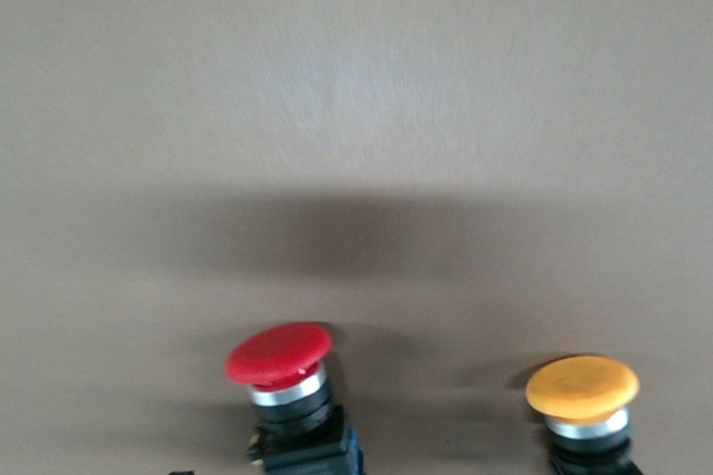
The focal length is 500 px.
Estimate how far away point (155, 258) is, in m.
0.188
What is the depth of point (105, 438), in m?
0.210
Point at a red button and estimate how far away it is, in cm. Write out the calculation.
Position in the image: (277, 358)
Edges: (226, 375), (330, 341)
Size in pixels = √((330 - 226)² + (375 - 341)²) = 109 px
Actual size ≈ 3.9 cm
Distance from the camera = focal length × actual size / size in pixels = 500 × 3.9 / 109 = 17.9 cm
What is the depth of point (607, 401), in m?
0.174
